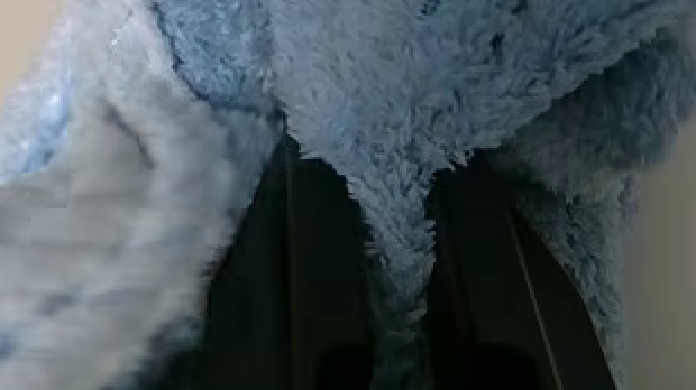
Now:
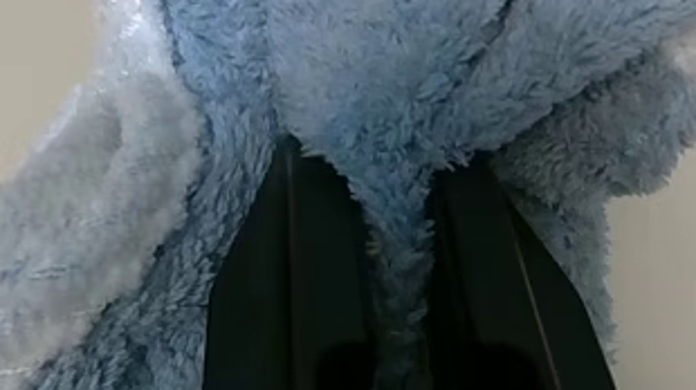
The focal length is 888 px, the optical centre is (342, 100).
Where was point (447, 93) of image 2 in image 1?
moved
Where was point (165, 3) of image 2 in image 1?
moved
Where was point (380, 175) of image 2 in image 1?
moved
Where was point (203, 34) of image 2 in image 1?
moved
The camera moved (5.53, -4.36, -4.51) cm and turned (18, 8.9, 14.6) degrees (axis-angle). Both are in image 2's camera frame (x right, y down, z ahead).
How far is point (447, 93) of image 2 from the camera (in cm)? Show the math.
In image 1: it moved, so can't triangulate
Depth ≈ 11.0 cm
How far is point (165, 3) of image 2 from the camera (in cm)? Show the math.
In image 1: it moved, so can't triangulate
Depth ≈ 12.1 cm
